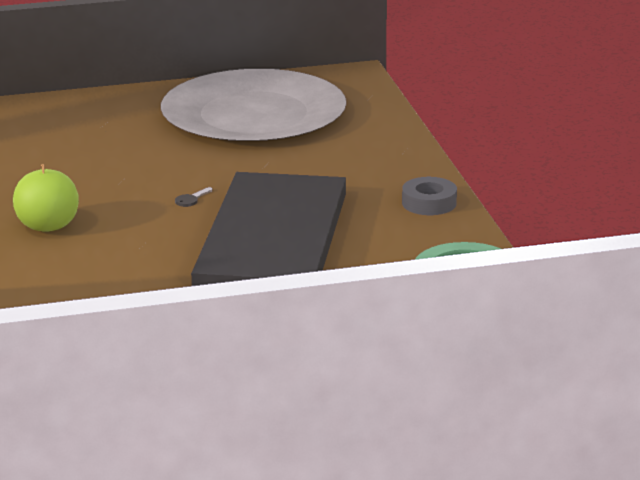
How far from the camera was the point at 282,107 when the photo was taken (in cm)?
229.2

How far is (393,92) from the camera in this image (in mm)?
2343

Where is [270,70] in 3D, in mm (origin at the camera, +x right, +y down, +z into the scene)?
(-65, -223, 2375)

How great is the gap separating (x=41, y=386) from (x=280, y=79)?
1134 mm

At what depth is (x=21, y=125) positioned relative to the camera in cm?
226.1

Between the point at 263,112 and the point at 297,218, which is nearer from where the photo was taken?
the point at 297,218

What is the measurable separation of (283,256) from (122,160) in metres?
0.36

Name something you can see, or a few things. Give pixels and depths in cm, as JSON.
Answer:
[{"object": "key", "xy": [190, 198], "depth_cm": 205.7}]

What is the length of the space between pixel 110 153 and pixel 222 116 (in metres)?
0.17

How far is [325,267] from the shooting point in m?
1.91

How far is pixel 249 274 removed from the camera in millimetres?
1852

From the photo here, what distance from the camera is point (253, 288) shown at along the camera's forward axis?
4.224ft

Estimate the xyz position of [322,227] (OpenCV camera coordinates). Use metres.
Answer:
(0.003, -0.013, 1.946)

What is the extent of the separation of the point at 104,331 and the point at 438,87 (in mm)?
3083

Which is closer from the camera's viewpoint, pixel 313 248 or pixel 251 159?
pixel 313 248

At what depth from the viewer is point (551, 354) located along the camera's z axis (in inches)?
53.68

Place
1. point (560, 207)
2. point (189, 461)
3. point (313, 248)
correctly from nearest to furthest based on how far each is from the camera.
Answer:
point (189, 461) → point (313, 248) → point (560, 207)

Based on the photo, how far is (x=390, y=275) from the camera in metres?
1.30
